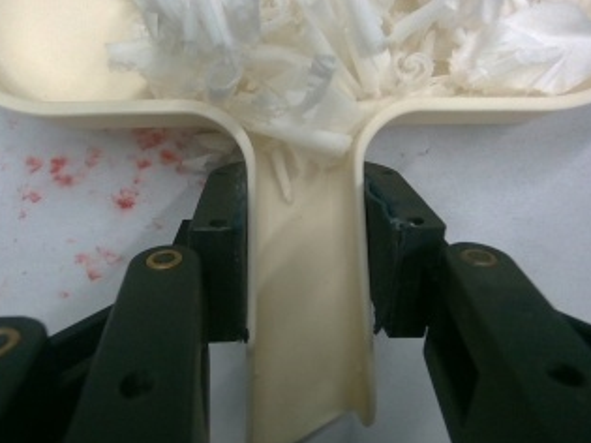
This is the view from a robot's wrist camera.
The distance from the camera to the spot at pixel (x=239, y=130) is 8.9 cm.
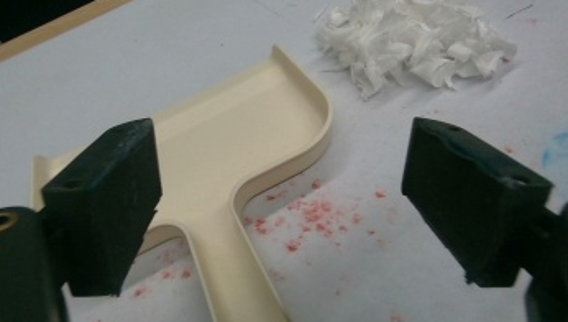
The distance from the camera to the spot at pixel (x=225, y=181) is 19.8 cm.
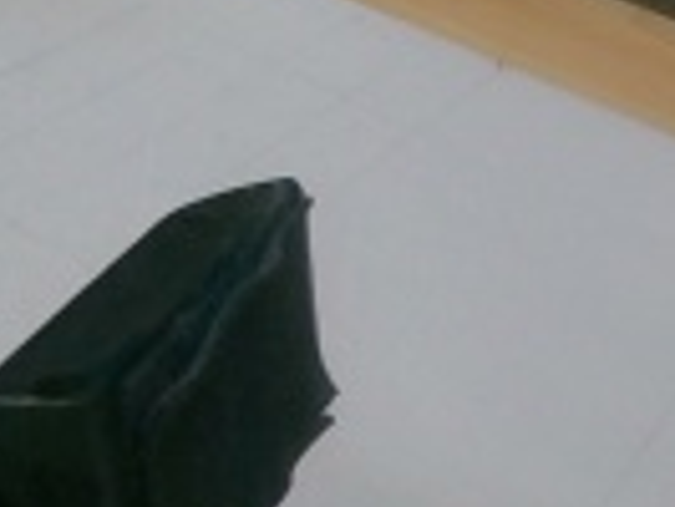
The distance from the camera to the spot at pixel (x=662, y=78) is 40.8 cm.
